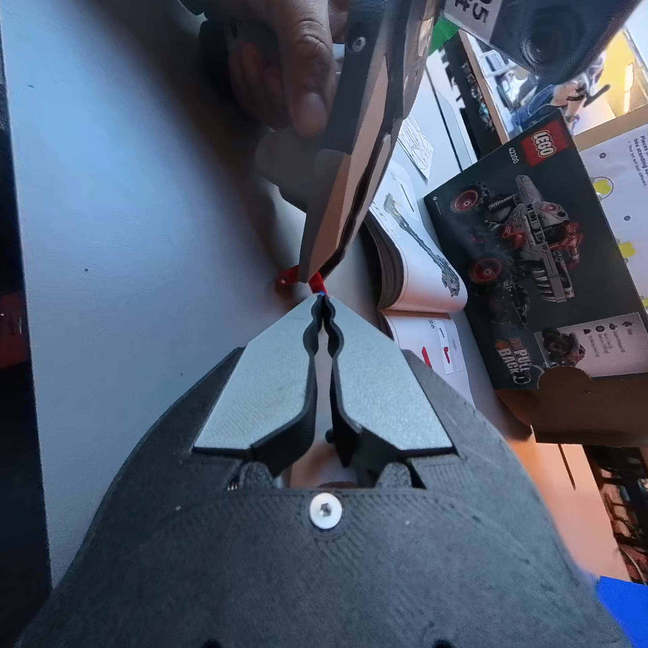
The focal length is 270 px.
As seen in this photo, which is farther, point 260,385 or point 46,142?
point 46,142

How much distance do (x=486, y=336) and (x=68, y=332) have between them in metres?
0.373

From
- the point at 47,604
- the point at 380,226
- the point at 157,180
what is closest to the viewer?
the point at 47,604

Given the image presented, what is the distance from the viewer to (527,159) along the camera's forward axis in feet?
0.909

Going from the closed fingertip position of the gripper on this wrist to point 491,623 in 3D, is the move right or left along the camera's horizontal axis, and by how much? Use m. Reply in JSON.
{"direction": "right", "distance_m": 0.024}

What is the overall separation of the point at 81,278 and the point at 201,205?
0.219 feet

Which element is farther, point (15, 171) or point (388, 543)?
point (15, 171)

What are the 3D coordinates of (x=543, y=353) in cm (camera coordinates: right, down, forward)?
(23.7, 3.2, 29.4)

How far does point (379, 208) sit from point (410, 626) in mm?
257

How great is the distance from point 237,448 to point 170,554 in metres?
0.022

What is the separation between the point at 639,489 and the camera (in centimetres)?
145.1

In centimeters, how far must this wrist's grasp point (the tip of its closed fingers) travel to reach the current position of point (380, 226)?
10.0

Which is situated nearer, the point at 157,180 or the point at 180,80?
the point at 157,180

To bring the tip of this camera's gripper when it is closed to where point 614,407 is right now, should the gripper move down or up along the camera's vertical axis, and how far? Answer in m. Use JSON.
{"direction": "down", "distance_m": 0.105}

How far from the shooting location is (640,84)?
3.948m

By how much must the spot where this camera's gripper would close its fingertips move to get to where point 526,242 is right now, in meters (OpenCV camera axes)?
(0.215, -0.072, 0.135)

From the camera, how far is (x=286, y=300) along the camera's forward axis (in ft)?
0.537

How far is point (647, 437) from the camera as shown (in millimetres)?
297

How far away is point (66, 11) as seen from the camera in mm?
125

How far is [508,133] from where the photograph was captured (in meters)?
1.535

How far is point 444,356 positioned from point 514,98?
2.492m

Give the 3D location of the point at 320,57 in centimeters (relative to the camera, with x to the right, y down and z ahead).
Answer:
(-0.2, -11.9, 12.2)

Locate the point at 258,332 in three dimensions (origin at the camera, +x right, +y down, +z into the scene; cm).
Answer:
(-3.5, 0.5, 14.5)

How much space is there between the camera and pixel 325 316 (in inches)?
5.07

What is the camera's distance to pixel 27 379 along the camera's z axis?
87 millimetres

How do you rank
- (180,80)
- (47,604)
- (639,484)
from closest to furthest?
(47,604), (180,80), (639,484)

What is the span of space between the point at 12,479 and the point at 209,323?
7.7cm
